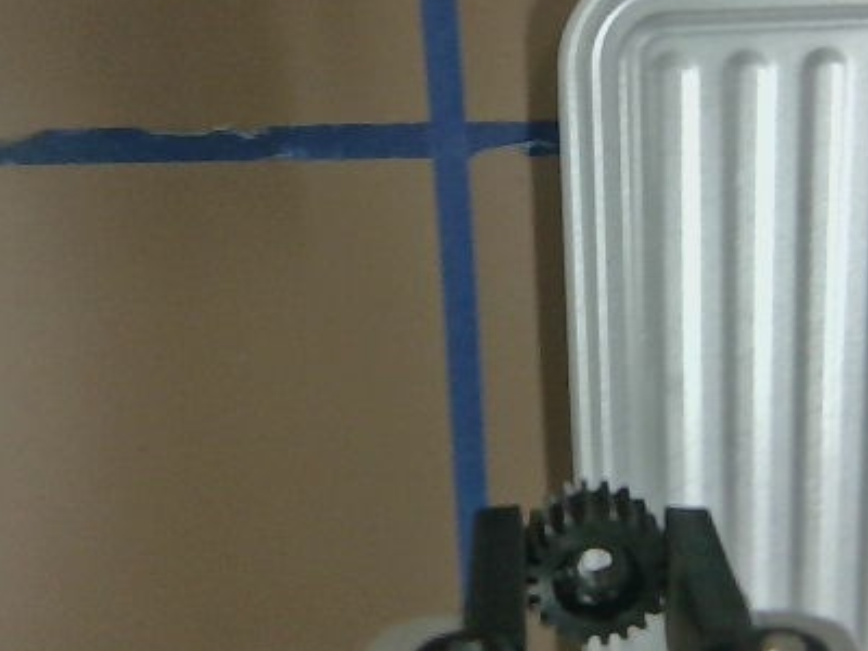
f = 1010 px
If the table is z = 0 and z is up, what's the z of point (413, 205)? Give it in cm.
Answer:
Its height is 0.0 centimeters.
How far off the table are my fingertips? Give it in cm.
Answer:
The drop is 12.7 centimeters.
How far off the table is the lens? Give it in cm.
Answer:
The camera is at 26.6 centimeters.
